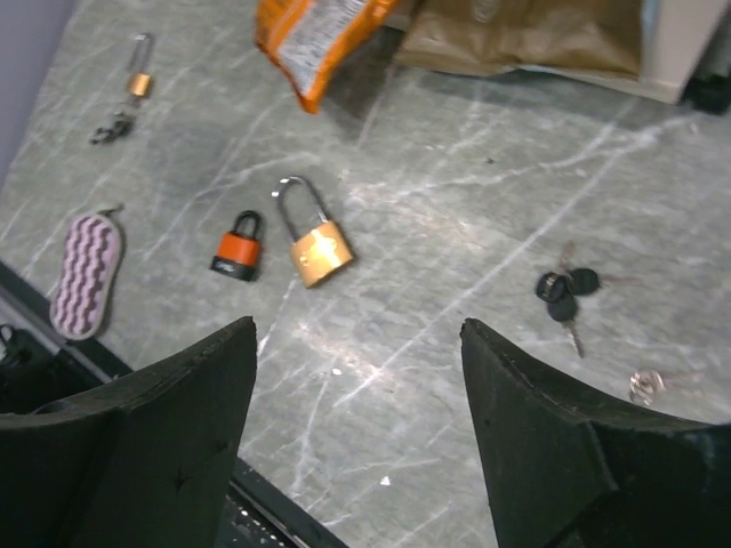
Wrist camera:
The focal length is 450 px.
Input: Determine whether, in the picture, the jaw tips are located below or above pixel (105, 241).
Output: below
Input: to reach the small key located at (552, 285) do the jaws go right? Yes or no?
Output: yes
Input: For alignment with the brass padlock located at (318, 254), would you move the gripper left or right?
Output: left
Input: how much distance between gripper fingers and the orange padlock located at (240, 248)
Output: 33.7 cm
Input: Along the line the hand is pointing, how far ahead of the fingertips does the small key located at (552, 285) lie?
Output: 14.1 cm
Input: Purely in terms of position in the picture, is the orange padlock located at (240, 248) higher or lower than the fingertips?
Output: higher
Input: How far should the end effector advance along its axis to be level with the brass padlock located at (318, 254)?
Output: 20.6 cm
